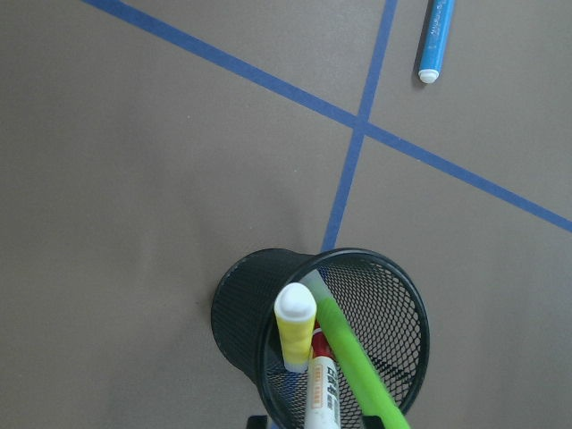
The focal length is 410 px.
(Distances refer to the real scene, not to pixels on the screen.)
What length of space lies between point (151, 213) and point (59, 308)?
0.071 metres

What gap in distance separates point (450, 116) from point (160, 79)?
23.1 centimetres

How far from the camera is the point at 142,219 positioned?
0.244 meters

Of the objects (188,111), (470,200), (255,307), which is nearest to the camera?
(255,307)

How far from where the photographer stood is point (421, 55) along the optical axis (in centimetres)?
33.1

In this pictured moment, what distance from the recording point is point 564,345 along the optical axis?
0.390 metres

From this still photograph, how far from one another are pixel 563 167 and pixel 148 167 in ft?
1.246

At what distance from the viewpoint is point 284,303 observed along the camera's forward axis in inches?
6.25

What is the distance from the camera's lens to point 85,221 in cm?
23.2

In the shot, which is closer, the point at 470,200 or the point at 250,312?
the point at 250,312

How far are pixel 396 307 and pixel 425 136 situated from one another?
0.547 ft

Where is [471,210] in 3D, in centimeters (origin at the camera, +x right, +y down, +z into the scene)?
(15.6, -0.5, 34.8)

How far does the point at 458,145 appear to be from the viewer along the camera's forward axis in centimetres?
34.4

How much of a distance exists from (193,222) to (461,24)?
0.918 feet

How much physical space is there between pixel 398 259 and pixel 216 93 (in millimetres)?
179

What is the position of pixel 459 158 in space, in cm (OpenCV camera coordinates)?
(14.4, -4.8, 34.4)

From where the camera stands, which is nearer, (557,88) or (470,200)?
(470,200)

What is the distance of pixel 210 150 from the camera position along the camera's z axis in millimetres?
261

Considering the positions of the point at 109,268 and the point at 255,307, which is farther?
the point at 109,268

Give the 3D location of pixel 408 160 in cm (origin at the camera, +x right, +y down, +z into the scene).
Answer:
(9.6, -4.4, 32.3)

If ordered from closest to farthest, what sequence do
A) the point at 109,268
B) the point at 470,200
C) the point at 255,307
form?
the point at 255,307 < the point at 109,268 < the point at 470,200

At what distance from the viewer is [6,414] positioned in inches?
8.45

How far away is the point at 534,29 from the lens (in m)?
0.387
